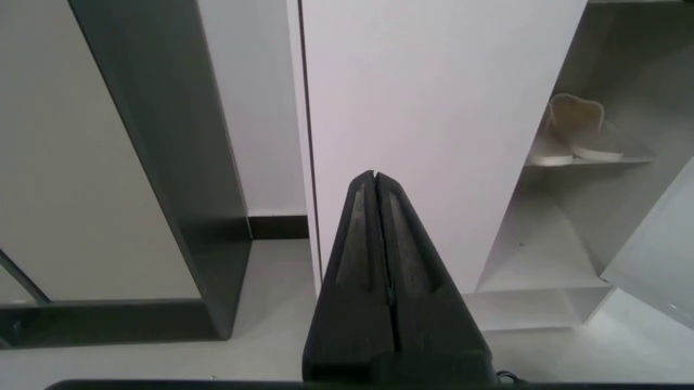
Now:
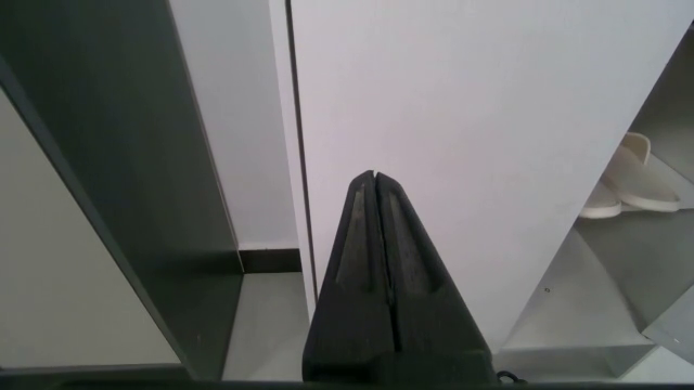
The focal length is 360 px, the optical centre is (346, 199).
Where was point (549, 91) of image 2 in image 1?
[491, 46]
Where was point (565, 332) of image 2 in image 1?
[535, 276]
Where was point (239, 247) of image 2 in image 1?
[248, 214]
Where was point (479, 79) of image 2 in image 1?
[439, 37]
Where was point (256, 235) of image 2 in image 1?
[264, 202]
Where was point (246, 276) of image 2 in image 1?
[254, 242]
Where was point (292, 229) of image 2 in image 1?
[296, 197]
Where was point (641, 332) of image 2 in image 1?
[599, 275]
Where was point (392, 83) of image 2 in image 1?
[375, 40]
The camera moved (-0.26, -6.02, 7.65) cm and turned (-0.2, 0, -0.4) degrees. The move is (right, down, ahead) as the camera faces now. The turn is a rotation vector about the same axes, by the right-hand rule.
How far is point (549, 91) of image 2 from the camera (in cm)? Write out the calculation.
Match in image 1: (491, 46)
Lens distortion: small
With the camera's turn undone = (491, 46) rotated by (0.2, 0, 0.4) degrees = (492, 46)
Shift in x = 492 - 549 = -57 px
Pixels from centre = 492 - 346 = 146 px
Depth = (focal length · move right - pixels from centre · move ahead) / shift = (360 · (-0.26) - 146 · 7.65) / (-57) = (-93.6 - 1116.9) / (-57) = -1210.5 / (-57) = 21.2 cm
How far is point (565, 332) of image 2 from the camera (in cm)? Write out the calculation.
Match in image 1: (535, 276)
Lens distortion: small
With the camera's turn undone = (535, 276) rotated by (0.2, 0, 0.4) degrees = (534, 276)
Shift in y = 276 - 332 = -56 px
Pixels from centre = 276 - 199 = 77 px
Depth = (focal length · move down - pixels from centre · move ahead) / shift = (360 · (-6.02) - 77 · 7.65) / (-56) = (-2167.2 - 589.05) / (-56) = -2756.25 / (-56) = 49.2 cm
